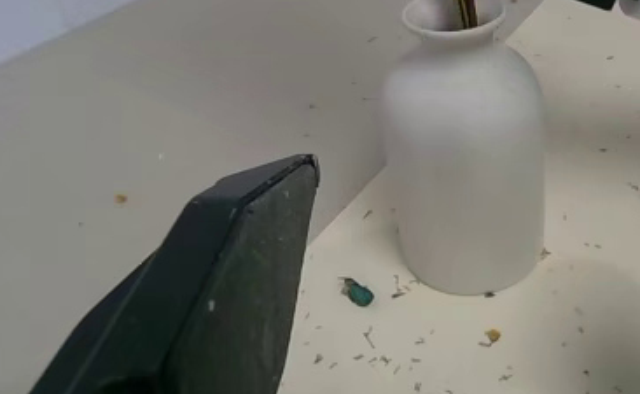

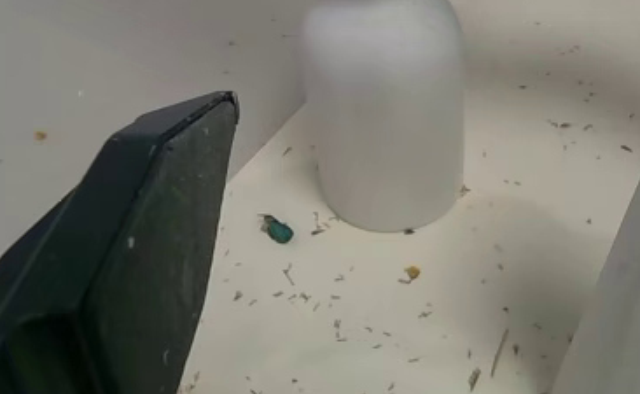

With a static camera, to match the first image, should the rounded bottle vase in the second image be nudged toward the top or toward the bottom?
toward the bottom
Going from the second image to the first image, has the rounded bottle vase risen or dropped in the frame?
dropped
